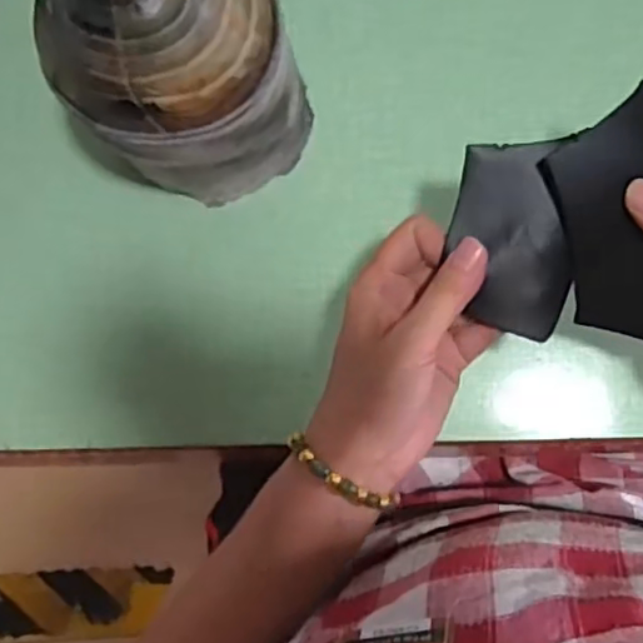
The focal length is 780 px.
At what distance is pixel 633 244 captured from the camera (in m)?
0.343

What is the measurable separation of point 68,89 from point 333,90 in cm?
16.9

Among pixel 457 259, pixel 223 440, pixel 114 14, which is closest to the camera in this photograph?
pixel 114 14

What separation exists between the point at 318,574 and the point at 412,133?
261 mm

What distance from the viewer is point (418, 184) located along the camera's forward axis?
46.9 centimetres

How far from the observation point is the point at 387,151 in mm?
473

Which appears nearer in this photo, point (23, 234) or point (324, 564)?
point (324, 564)

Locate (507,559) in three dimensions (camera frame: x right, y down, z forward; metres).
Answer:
(0.078, 0.100, 0.313)

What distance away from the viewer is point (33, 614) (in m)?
1.236

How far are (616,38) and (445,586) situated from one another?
1.093 ft

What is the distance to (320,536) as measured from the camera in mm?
358

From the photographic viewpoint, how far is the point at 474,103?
0.464 meters

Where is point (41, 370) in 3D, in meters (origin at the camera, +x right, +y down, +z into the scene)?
(-0.155, 0.029, 0.480)

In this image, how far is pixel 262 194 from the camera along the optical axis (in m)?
0.476

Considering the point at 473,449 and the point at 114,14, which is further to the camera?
the point at 473,449

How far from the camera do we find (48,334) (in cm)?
48.1

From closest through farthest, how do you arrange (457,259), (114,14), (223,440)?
(114,14) → (457,259) → (223,440)

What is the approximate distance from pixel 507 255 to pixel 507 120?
0.135 meters

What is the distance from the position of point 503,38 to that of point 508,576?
0.319 meters

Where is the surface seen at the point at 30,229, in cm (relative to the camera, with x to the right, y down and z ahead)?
(-16.1, -5.2, 48.4)

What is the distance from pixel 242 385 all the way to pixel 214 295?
0.056 meters

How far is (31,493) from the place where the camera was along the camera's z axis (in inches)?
49.16
